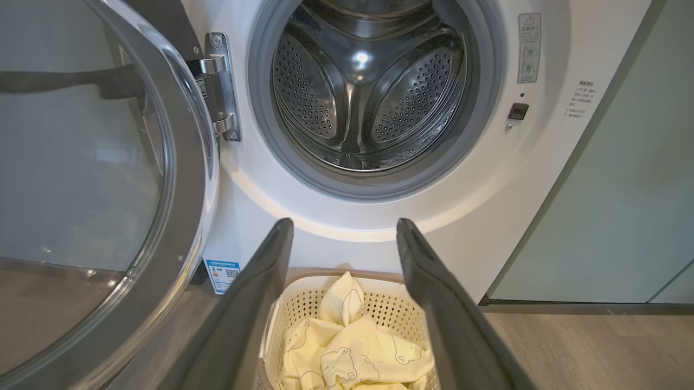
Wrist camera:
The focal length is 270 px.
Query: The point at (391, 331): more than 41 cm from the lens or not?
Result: yep
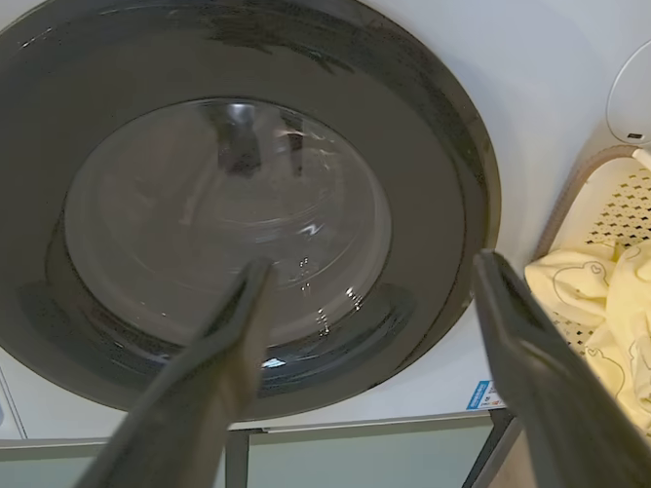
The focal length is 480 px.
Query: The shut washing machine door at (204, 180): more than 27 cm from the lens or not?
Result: yep
